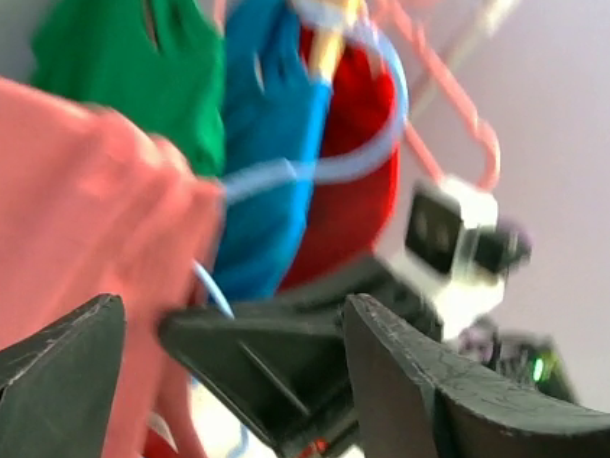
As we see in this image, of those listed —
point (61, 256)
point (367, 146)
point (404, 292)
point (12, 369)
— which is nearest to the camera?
point (12, 369)

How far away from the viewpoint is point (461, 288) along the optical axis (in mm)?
290

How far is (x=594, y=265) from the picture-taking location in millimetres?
654

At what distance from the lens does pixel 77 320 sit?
11.5cm

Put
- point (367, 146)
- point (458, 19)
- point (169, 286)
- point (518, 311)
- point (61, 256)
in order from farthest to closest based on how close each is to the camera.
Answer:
1. point (518, 311)
2. point (458, 19)
3. point (367, 146)
4. point (169, 286)
5. point (61, 256)

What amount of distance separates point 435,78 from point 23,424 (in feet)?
1.755

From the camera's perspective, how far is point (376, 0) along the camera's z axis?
0.559 meters

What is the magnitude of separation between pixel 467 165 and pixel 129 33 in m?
0.434

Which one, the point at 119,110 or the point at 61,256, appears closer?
the point at 61,256

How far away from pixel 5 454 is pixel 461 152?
0.711 m

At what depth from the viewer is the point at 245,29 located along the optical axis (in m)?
0.651

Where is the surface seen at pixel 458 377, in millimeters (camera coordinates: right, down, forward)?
(24, 23, 89)

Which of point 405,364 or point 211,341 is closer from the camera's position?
point 405,364

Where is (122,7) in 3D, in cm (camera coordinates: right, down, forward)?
(-18.3, -22.1, 55.5)

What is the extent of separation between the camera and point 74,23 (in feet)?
2.076

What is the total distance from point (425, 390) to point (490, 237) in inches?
8.29

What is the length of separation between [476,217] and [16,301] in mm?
213

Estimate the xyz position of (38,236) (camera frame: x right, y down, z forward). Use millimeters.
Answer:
(-102, 3, 207)

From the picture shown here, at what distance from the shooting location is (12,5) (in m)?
0.666

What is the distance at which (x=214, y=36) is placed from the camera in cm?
44.7

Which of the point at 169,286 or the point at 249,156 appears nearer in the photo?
the point at 169,286

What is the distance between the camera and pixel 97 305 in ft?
0.418
